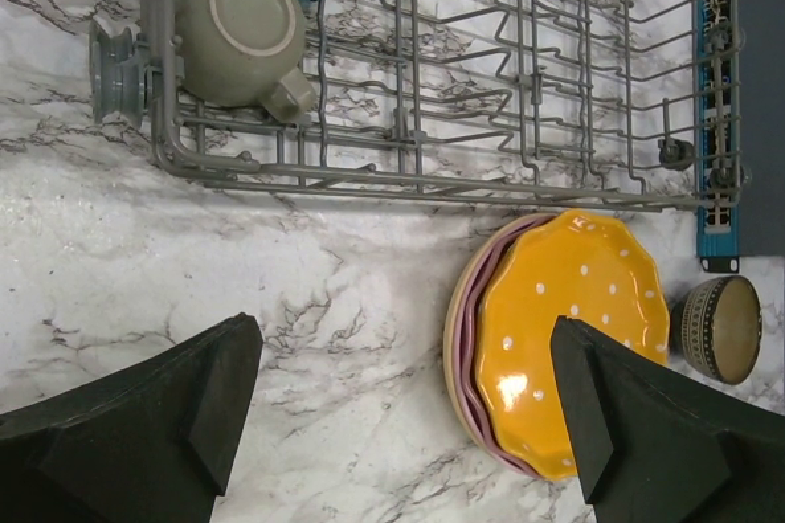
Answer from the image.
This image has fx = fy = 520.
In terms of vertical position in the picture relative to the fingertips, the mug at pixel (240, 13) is further up.
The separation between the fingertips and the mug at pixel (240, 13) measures 178 mm.
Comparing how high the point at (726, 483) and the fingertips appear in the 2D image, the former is lower.
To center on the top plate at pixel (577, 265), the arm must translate right.
